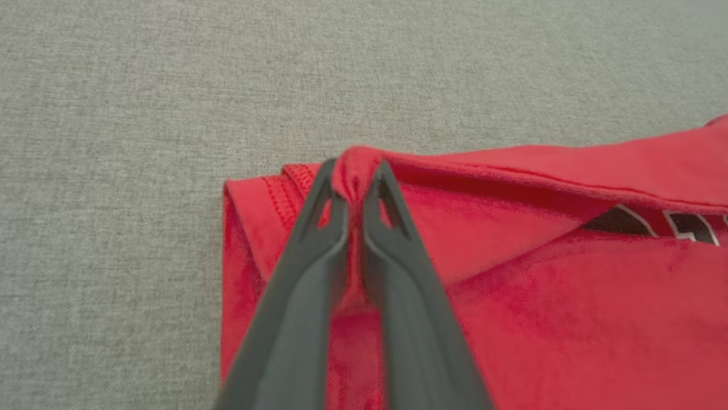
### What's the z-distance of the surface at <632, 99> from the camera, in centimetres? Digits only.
25.6

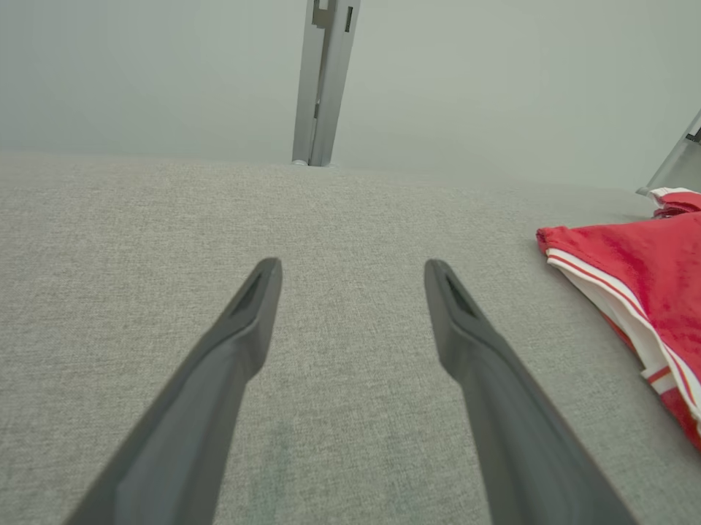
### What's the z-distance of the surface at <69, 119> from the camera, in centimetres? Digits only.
49.6

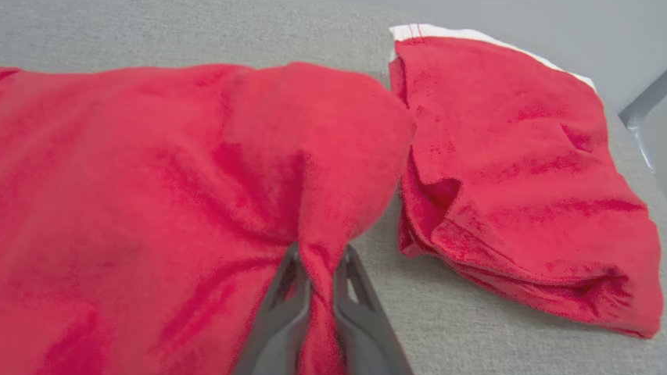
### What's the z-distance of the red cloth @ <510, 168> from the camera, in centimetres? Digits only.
19.2

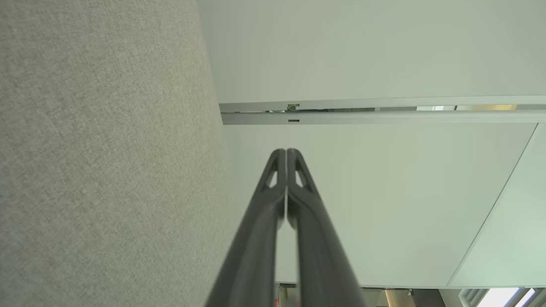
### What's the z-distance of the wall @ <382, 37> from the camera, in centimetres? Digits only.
56.3

